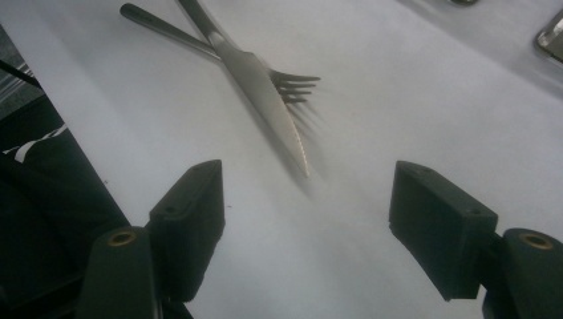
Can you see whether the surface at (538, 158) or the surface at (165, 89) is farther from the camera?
surface at (165, 89)

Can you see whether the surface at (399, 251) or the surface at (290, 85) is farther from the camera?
surface at (290, 85)

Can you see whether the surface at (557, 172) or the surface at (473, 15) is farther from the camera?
surface at (473, 15)

